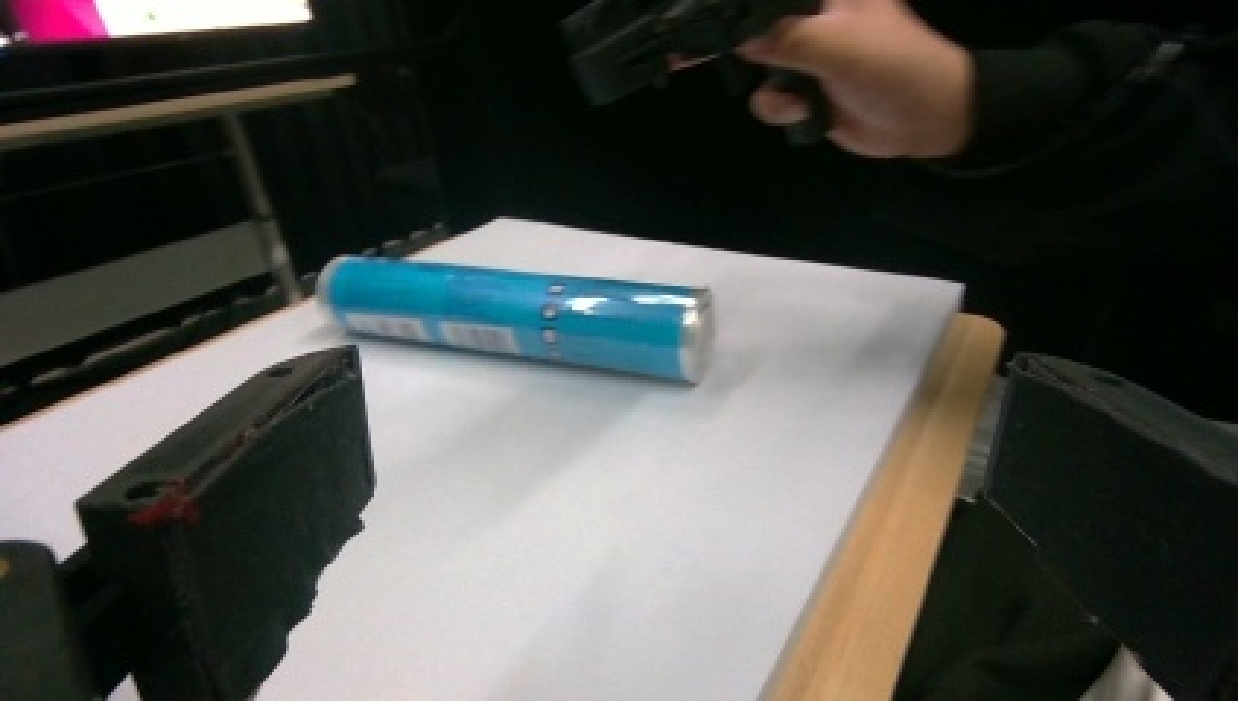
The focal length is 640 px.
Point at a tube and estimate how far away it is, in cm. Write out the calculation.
Pixel: (512, 313)
Opposite edges: (511, 355), (518, 273)
Apparent size = sqrt((518 - 511)**2 + (355 - 273)**2) = 82 px
True size ~ 5.7 cm
Depth = focal length * true size / apparent size = 640 * 5.7 / 82 = 44.5 cm
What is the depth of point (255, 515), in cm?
6.8
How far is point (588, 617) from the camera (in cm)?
26.2
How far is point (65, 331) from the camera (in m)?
1.649
